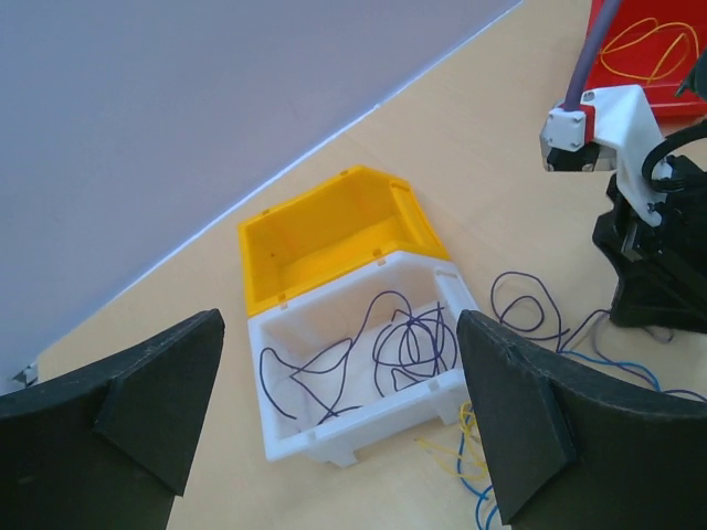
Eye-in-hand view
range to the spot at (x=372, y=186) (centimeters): 44.3
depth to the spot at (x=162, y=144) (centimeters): 50.0
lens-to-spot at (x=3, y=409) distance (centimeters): 6.8
